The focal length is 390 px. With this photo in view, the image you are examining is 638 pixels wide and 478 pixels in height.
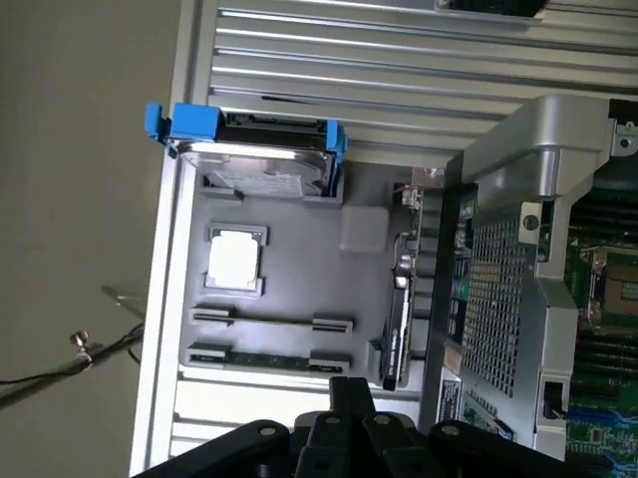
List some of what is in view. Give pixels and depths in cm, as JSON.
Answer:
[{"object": "CPU chip", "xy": [235, 259], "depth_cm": 35.5}, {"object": "grey parts tray", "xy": [299, 269], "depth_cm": 36.8}, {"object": "blue caddy", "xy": [249, 149], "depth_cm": 22.5}, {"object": "ram", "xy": [264, 359], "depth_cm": 35.5}]

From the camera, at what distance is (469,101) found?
0.38m

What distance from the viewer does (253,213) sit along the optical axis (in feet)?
1.22

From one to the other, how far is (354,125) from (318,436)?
334 millimetres

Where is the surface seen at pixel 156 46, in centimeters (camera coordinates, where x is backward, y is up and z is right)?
(-128.7, 65.5, -53.7)

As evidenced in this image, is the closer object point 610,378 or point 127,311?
point 610,378

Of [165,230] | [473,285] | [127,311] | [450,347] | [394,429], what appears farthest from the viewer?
[127,311]

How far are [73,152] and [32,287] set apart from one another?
1.497 ft

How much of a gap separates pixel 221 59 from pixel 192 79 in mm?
35

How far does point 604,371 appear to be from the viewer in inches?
14.04

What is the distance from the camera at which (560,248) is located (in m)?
0.23

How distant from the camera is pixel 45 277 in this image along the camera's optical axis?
1.25 m

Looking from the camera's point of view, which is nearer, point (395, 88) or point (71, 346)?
point (395, 88)

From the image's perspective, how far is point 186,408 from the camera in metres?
0.38

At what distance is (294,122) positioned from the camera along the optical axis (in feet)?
0.74

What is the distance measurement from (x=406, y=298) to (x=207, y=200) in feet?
0.67

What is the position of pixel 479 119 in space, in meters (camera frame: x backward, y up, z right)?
(-0.384, 0.123, 0.159)

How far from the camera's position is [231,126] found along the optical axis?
225mm
